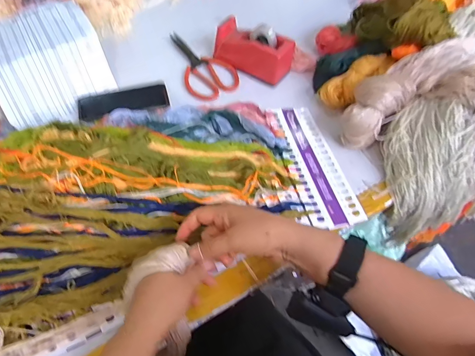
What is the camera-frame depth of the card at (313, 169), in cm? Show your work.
Edge pixels: (277, 110), (342, 230)
True span across the view ≈ 22.2 cm
Apparent span = √((342 - 277)² + (230 - 110)²) = 136 px
Focal length ≈ 340 px
Depth = focal length · true span / apparent span = 340 · 22.2 / 136 = 55.5 cm
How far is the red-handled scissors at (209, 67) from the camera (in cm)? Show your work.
Edge pixels: (170, 40), (239, 80)
True span across the view ≈ 16.2 cm
Apparent span = √((239 - 170)² + (80 - 40)²) = 80 px
Depth = focal length · true span / apparent span = 340 · 16.2 / 80 = 68.8 cm
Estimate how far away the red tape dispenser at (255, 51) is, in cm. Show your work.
Edge pixels: (215, 35), (292, 65)
True span across the view ≈ 15.6 cm
Apparent span = √((292 - 215)² + (65 - 35)²) = 83 px
Depth = focal length · true span / apparent span = 340 · 15.6 / 83 = 63.9 cm
